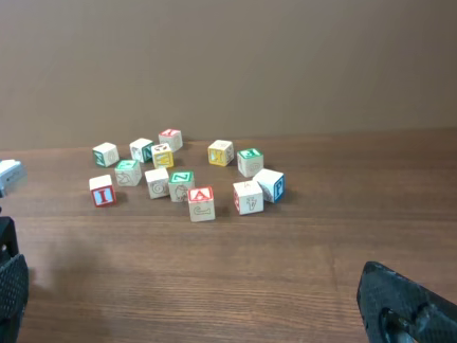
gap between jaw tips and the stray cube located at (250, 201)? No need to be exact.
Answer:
The fingertips are 13 inches from the stray cube located at (250, 201).
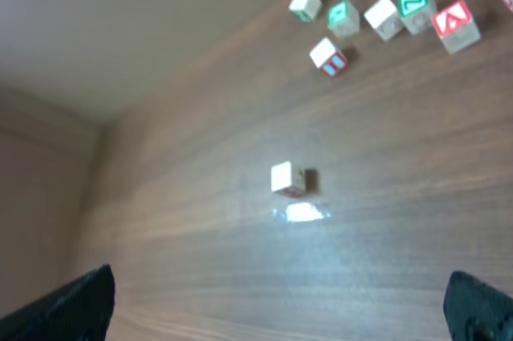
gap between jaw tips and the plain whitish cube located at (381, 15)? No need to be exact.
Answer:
The fingertips are 14 inches from the plain whitish cube located at (381, 15).
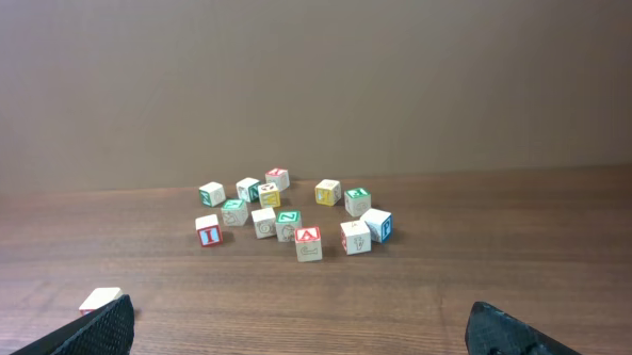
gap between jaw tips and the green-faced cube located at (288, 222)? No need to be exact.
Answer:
The fingertips are 14 inches from the green-faced cube located at (288, 222).
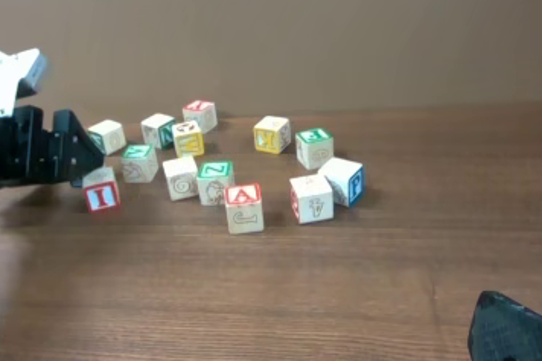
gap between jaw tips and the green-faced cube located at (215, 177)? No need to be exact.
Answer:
The fingertips are 14 inches from the green-faced cube located at (215, 177).
